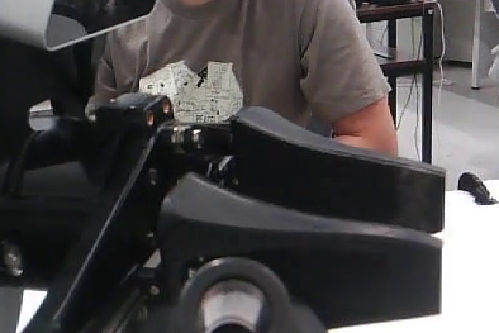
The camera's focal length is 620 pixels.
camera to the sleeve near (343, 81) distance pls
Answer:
Its depth is about 0.727 metres.
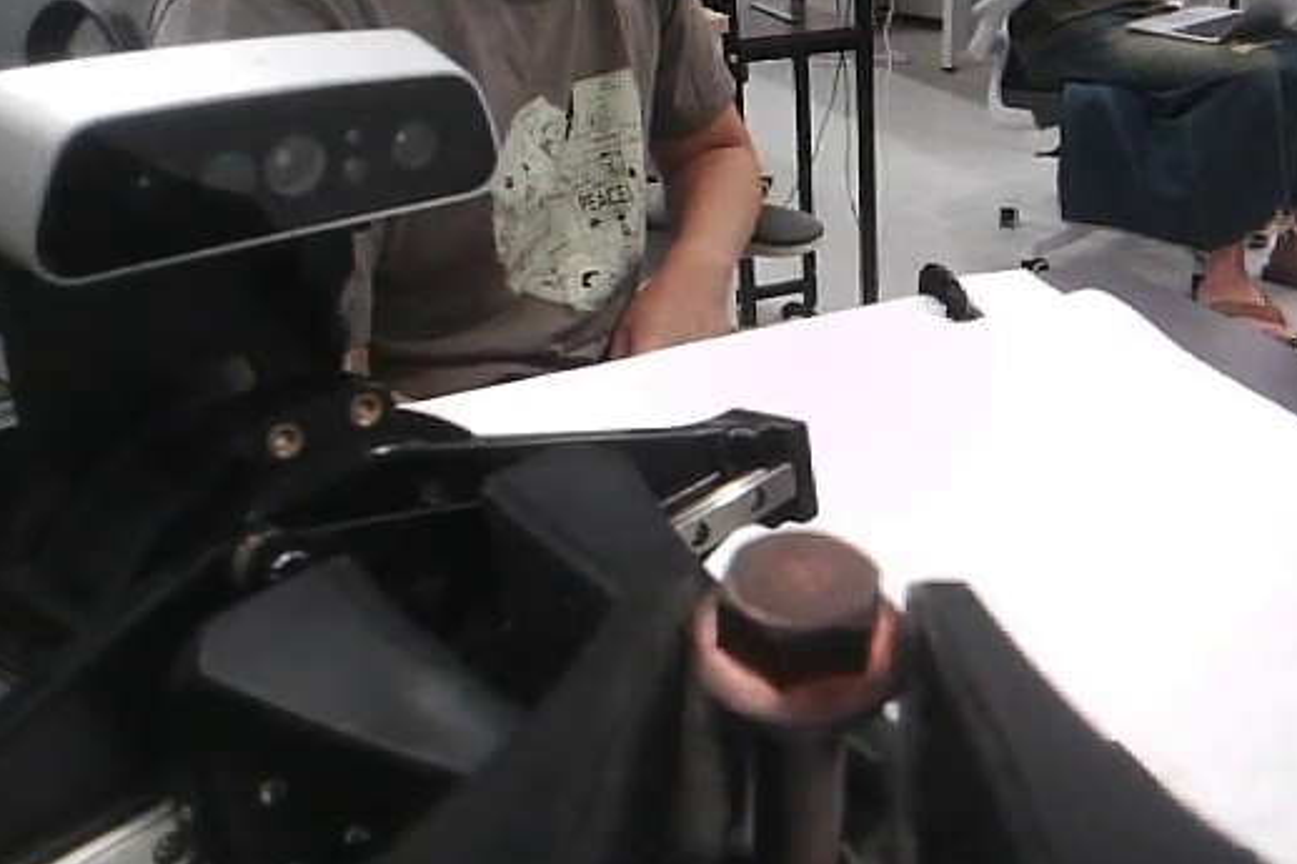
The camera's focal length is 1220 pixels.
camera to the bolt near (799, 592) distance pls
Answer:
Its depth is about 0.111 metres.
